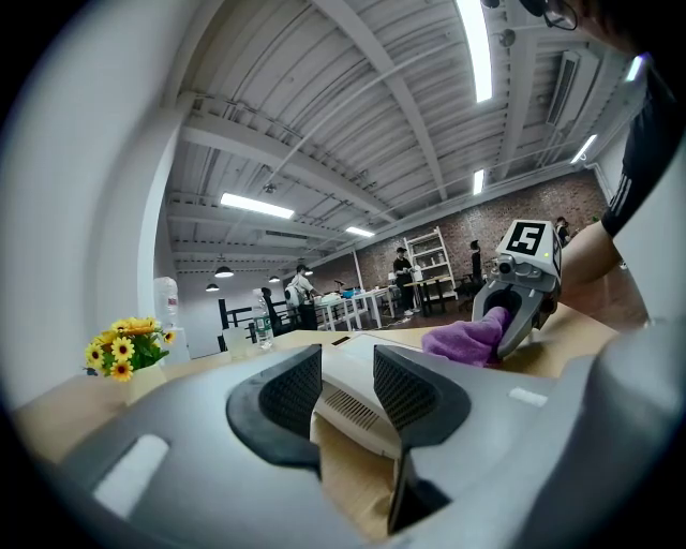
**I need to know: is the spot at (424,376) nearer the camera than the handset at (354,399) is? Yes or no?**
yes

